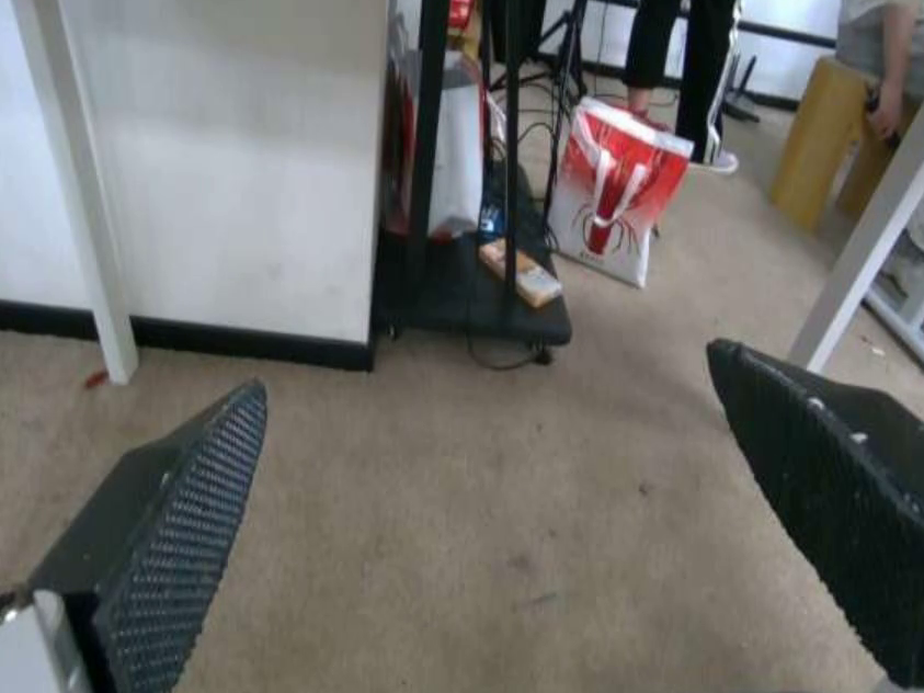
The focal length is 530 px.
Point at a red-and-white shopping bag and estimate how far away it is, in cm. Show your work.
Pixel: (623, 167)
Edge pixels: (559, 172), (663, 210)
Size in the image = sqrt((663 - 559)^2 + (210 - 172)^2) = 111 px
Actual size ≈ 25.9 cm
Depth = focal length * actual size / size in the image = 530 * 25.9 / 111 = 123.7 cm
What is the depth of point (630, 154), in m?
1.267
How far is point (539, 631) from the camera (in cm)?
73.0
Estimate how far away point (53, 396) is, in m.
0.867
